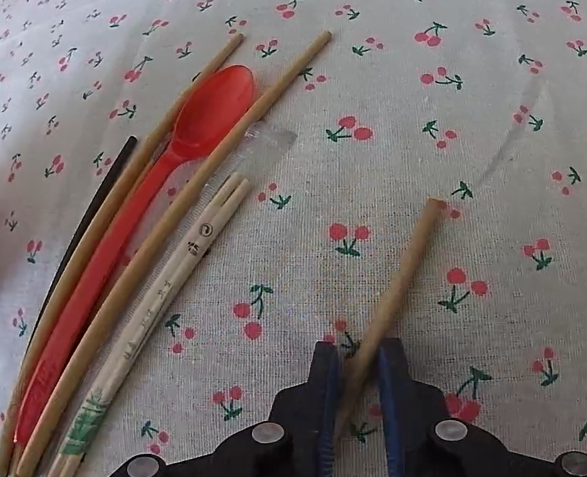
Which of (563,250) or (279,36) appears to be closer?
(563,250)

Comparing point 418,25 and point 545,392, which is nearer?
point 545,392

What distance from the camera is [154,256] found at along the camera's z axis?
150mm

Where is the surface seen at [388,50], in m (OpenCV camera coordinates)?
(0.040, -0.084, 0.165)

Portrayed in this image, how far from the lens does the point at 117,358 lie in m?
0.141

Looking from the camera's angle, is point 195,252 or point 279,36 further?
point 279,36

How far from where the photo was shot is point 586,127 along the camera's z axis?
5.17 inches

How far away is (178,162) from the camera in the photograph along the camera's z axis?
0.160m

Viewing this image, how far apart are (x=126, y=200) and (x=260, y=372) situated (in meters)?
0.089

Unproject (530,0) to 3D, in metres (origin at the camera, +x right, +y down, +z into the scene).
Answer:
(0.118, -0.127, 0.162)

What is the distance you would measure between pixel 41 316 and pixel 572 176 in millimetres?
218

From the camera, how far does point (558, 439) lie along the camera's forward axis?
0.096m

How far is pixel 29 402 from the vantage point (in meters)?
0.136

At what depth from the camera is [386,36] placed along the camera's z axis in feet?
0.554

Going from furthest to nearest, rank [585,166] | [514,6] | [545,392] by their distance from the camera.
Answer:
[514,6]
[585,166]
[545,392]

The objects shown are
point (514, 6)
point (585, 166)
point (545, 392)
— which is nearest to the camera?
point (545, 392)

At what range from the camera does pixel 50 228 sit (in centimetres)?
17.3

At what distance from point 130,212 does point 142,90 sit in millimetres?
75

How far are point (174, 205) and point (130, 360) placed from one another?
0.061 meters

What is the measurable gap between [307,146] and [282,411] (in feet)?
0.328

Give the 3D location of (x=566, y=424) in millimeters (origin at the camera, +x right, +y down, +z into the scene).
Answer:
(83, 59, 97)

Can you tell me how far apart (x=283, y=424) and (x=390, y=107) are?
0.403 ft

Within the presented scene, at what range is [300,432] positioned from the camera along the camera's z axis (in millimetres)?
82
